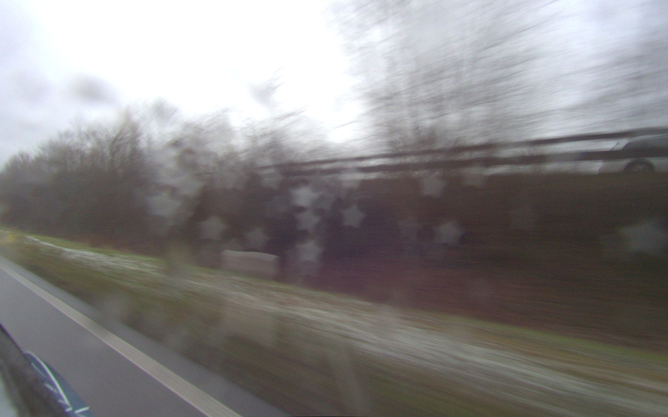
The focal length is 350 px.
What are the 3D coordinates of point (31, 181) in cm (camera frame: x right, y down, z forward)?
(-3418, -290, 3997)

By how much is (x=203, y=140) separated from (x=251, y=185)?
478cm

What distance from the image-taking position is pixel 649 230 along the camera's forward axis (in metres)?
6.71

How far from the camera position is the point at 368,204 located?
1169cm

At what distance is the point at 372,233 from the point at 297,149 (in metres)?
3.93

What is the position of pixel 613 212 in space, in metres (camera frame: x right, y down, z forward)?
(5.71, 0.11, 6.96)

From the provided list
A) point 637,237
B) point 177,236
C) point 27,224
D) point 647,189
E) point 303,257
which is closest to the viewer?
point 637,237

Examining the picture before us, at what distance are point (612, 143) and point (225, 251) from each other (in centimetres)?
1243

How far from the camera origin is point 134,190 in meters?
22.8

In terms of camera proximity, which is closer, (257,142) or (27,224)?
(257,142)

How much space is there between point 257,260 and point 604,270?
377 inches

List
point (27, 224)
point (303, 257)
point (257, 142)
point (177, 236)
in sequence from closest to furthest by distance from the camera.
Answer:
point (303, 257) < point (257, 142) < point (177, 236) < point (27, 224)

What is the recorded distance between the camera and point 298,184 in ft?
38.1

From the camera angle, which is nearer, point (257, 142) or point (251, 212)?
point (251, 212)

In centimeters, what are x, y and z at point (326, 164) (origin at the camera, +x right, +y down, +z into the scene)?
(-9, -133, 1108)

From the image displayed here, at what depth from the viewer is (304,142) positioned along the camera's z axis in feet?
38.6

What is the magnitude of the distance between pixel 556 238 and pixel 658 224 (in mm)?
1661

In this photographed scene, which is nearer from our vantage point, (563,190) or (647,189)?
(563,190)

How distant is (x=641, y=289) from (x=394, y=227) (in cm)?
545

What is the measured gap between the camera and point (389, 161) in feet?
30.2

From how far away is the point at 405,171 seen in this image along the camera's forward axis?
9116mm

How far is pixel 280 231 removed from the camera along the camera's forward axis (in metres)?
11.2

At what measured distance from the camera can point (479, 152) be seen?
7.47 meters
